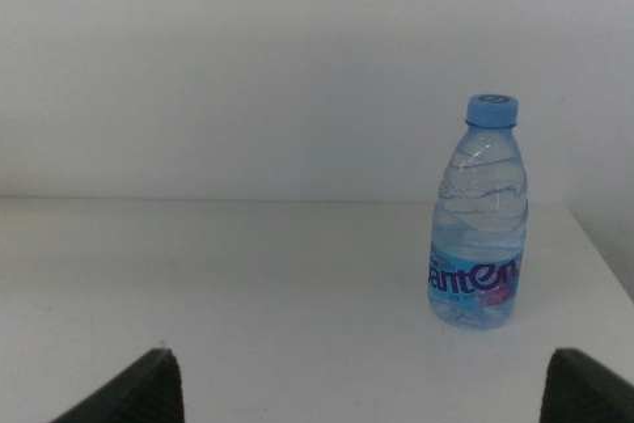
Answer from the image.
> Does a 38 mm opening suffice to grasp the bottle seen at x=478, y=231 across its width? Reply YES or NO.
NO
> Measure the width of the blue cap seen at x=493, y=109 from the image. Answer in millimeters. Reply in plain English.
My estimate is 31 mm.
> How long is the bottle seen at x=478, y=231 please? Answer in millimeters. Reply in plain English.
Approximately 168 mm.
